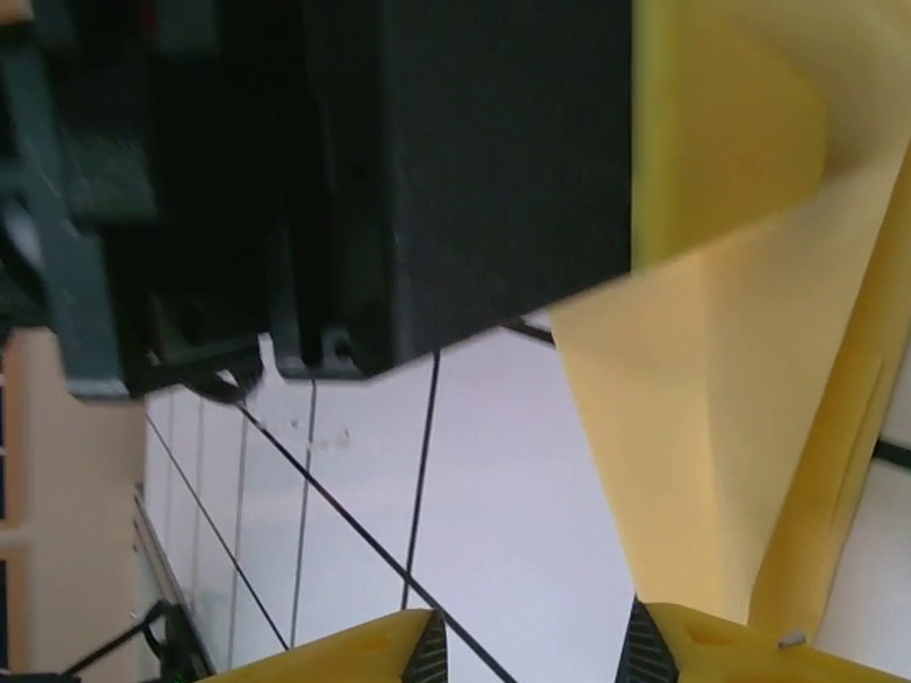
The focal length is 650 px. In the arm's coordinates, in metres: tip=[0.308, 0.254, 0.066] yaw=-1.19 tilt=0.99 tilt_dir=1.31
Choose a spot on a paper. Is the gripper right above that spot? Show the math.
Paper: pixel (772, 329)
Going straight down, the gripper lands at: (751, 582)
Gap right in the picture ≈ 0.008 m
Gap up in the picture ≈ 0.049 m
Picture right, in the arm's axes = (cos(yaw), sin(yaw)) = (cos(-1.19), sin(-1.19)) = (0.372, -0.928)
Picture up, in the arm's axes = (-sin(yaw), cos(yaw)) = (0.928, 0.372)
Move = gap right · picture right + gap up · picture up = 0.008 · (0.372, -0.928) + 0.049 · (0.928, 0.372) = (0.048, 0.011) m
Target = tip + move = (0.308, 0.254) + (0.048, 0.011) = (0.356, 0.265) m
Length of the move = √(0.048² + 0.011²) = 0.049 m
Lined up (within 0.02 m)? 0.049 ≥ 0.02, so no
